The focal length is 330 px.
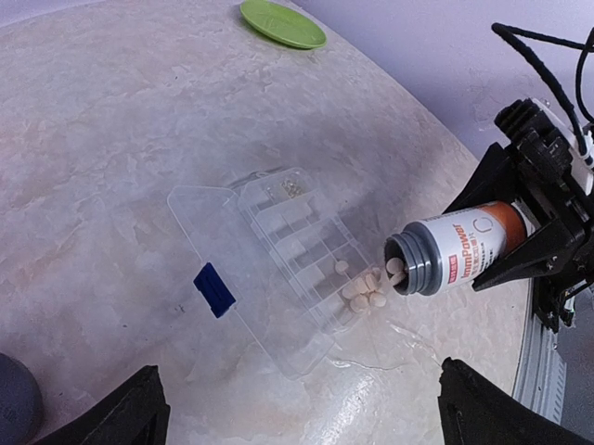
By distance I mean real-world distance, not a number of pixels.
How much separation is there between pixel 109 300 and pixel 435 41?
671 mm

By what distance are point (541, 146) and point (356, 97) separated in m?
0.343

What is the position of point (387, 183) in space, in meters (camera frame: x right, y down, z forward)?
(0.099, -0.044, 0.352)

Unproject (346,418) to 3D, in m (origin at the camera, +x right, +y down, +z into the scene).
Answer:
(0.033, 0.131, 0.192)

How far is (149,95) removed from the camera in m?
0.268

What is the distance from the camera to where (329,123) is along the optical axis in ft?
1.199

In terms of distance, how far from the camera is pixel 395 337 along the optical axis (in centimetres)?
24.6

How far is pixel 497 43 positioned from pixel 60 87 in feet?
2.214

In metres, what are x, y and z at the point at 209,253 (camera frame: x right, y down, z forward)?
(-0.060, 0.020, 0.215)

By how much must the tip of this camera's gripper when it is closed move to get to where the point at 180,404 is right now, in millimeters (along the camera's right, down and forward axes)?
(-67, 51, 62)

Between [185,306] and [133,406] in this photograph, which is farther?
[185,306]

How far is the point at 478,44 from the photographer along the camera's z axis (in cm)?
49.5

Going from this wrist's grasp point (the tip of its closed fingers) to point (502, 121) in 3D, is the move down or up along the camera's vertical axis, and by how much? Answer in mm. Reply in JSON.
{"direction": "up", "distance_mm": 103}

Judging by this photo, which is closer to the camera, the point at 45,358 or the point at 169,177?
the point at 45,358

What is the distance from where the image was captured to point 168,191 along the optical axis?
0.226m

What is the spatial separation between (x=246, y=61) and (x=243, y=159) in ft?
0.561

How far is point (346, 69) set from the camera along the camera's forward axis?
0.481 m

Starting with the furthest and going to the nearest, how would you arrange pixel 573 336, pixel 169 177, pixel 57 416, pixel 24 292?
pixel 573 336 → pixel 169 177 → pixel 24 292 → pixel 57 416

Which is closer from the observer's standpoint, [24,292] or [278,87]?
[24,292]

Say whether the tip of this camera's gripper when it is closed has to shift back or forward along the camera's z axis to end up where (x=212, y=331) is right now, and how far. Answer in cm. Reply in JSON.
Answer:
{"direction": "forward", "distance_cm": 9.4}

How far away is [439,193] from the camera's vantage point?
0.397 m

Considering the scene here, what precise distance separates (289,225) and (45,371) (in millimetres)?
201

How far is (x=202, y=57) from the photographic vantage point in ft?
1.094

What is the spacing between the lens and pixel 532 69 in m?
0.456

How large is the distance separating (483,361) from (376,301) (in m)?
0.145

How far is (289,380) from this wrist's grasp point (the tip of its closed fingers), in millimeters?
109

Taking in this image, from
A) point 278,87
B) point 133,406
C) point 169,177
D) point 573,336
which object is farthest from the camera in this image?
point 573,336
